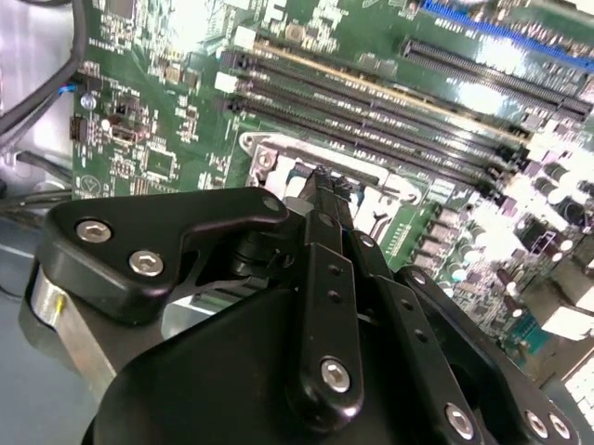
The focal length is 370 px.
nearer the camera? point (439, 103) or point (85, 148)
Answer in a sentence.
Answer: Comparing point (439, 103) with point (85, 148), the nearer to the camera is point (439, 103).
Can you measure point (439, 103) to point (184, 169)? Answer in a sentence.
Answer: The distance of point (439, 103) from point (184, 169) is about 13.9 cm.
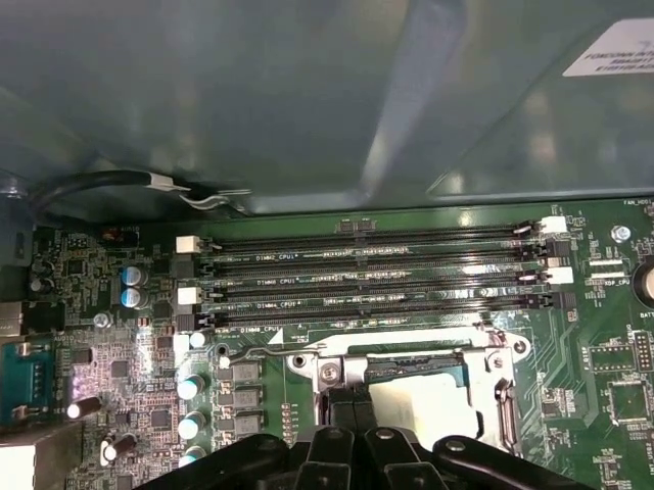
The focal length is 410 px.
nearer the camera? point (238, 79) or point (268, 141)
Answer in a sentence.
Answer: Comparing point (238, 79) with point (268, 141), the nearer to the camera is point (238, 79).
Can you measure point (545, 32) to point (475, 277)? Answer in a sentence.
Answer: The distance of point (545, 32) from point (475, 277) is about 12.1 cm.
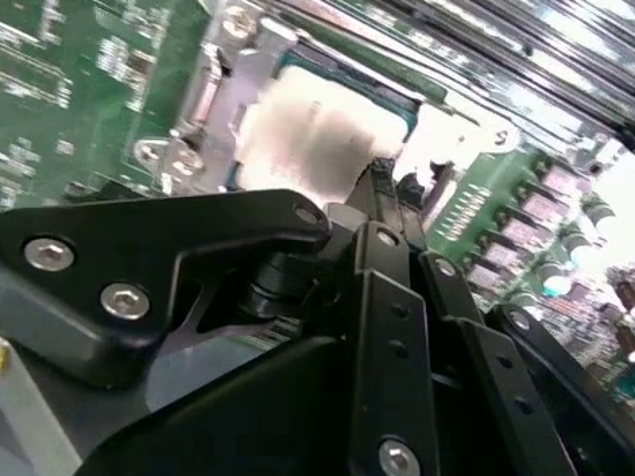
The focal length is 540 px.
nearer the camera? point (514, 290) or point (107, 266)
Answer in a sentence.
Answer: Comparing point (514, 290) with point (107, 266), the nearer to the camera is point (107, 266).
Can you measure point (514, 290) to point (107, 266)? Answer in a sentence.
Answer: The distance of point (514, 290) from point (107, 266) is about 15.1 cm.
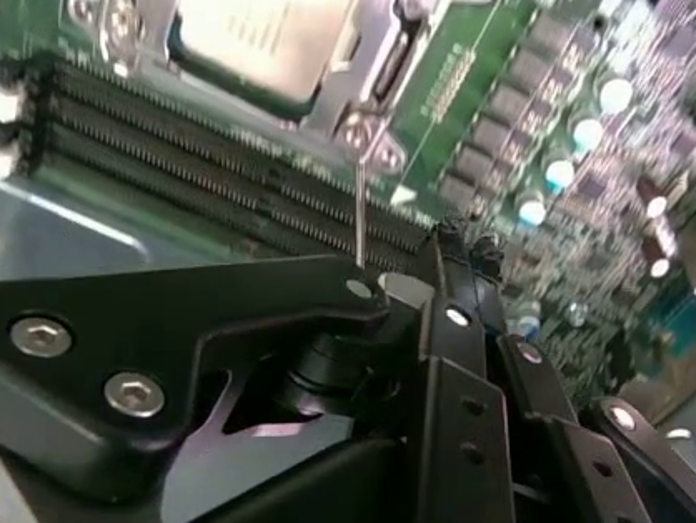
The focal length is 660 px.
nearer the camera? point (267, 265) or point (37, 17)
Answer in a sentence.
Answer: Comparing point (267, 265) with point (37, 17), the nearer to the camera is point (267, 265).
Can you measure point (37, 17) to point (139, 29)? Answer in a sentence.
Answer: The distance of point (37, 17) from point (139, 29) is about 3.3 cm.
